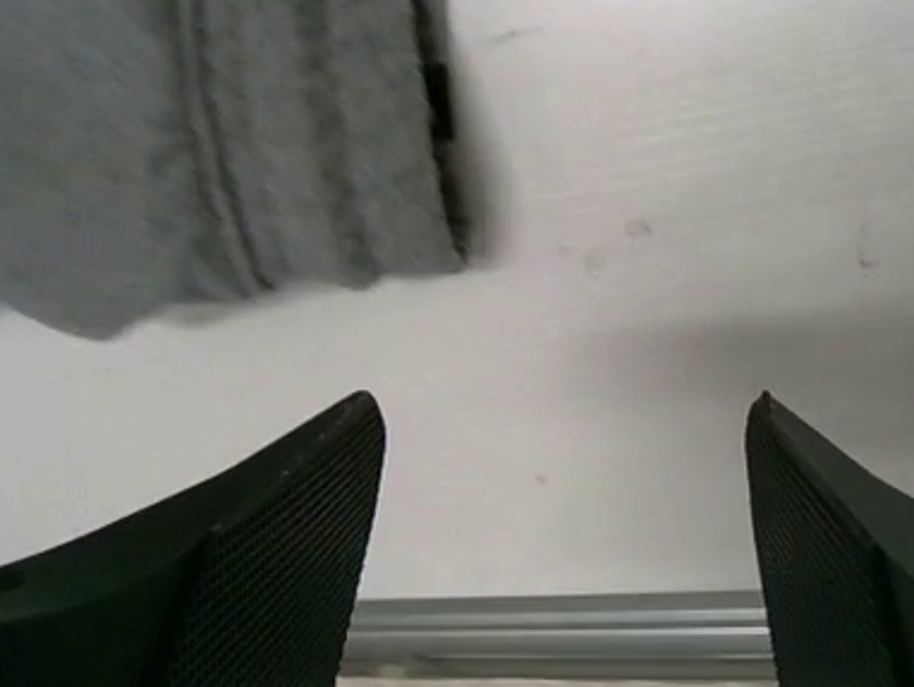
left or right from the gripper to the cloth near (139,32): Left
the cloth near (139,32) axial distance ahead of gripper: 4 inches
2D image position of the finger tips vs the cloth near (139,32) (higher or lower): Lower
